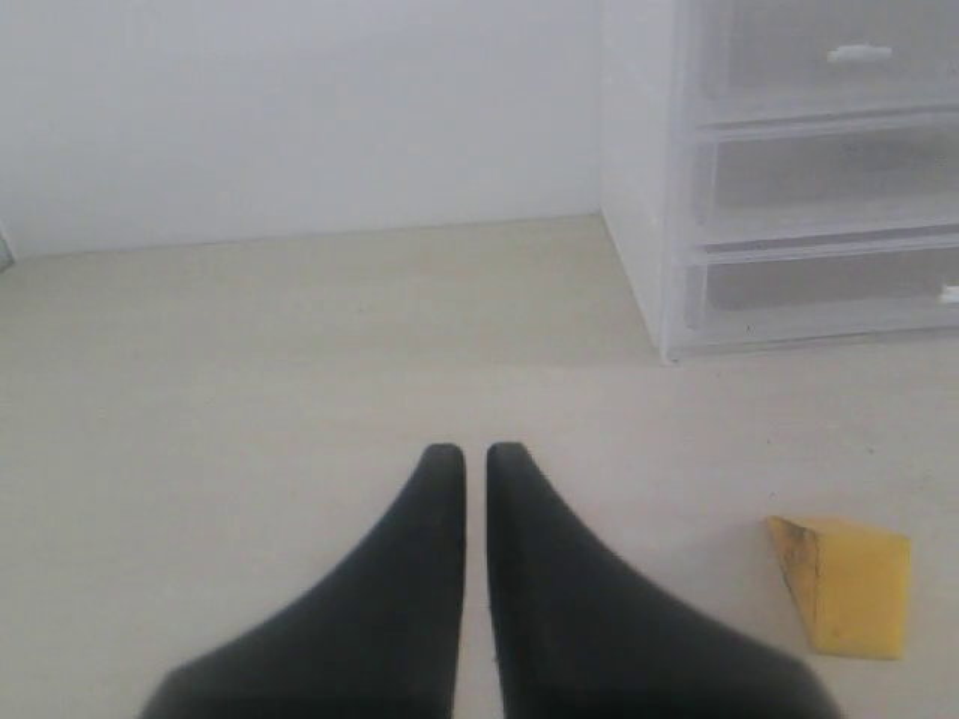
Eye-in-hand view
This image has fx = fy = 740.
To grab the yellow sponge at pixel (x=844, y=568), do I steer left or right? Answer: right
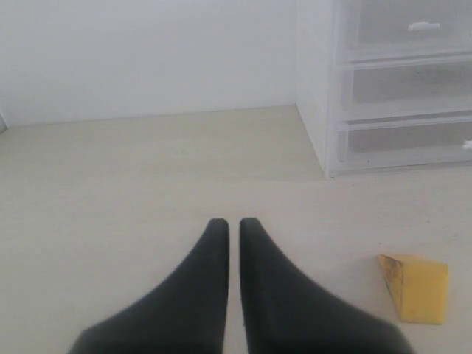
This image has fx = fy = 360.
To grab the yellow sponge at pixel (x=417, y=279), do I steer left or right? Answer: right
